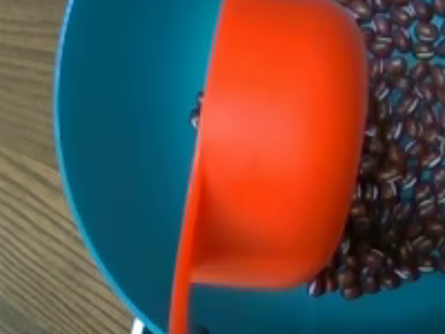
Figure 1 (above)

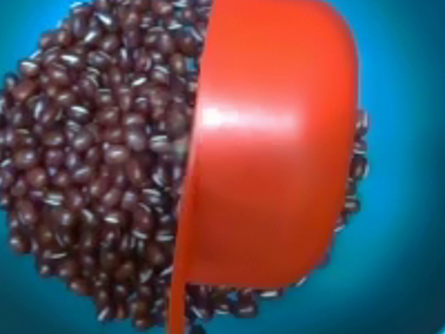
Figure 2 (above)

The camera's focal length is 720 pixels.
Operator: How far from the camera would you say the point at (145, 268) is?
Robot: 21.8 centimeters
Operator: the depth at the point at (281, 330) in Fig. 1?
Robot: 21.4 centimeters
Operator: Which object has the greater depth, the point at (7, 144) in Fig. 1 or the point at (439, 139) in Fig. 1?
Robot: The point at (7, 144) in Fig. 1
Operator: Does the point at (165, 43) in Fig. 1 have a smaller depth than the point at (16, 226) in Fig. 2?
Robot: No
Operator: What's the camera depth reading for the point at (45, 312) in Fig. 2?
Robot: 20.5 centimeters
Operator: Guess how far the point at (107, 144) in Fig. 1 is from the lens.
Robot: 23.5 centimeters
